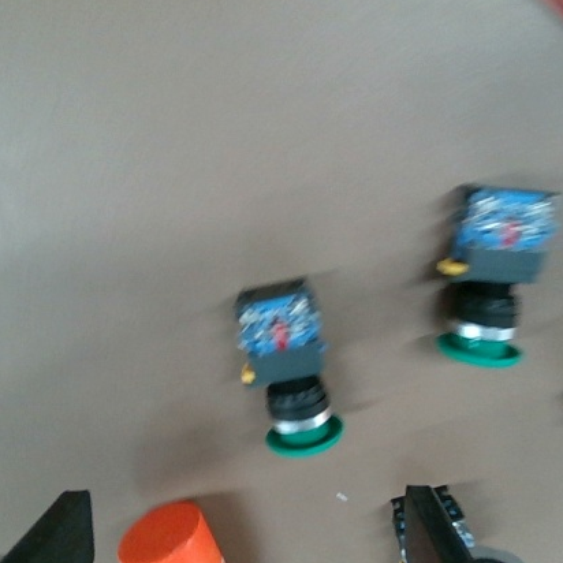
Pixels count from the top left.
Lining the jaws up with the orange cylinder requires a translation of 1.8 inches to the left and 2.8 inches down.
